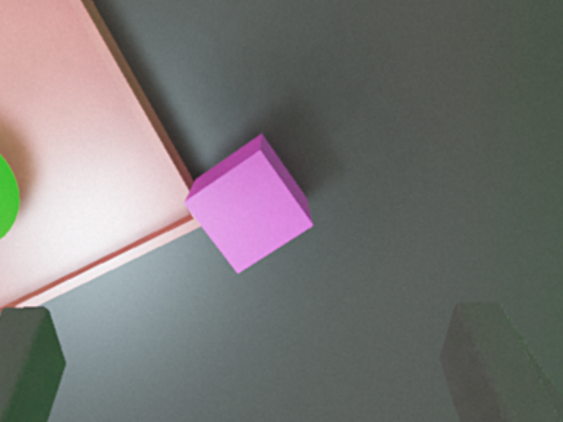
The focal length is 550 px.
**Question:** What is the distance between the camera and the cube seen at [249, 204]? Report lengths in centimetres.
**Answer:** Approx. 19.1 centimetres.

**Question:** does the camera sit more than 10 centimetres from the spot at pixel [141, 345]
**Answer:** Yes.

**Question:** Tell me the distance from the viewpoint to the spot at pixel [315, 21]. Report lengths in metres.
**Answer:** Approx. 0.204 metres.

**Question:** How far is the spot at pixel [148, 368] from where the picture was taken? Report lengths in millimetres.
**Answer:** Approx. 248 millimetres.

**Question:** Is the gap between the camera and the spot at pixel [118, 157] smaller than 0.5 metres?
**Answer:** Yes.

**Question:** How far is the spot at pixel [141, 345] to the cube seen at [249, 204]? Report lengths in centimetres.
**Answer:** Approx. 9.7 centimetres.

